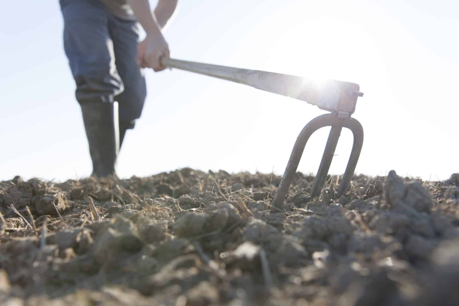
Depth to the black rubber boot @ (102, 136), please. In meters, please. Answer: About 2.3m.
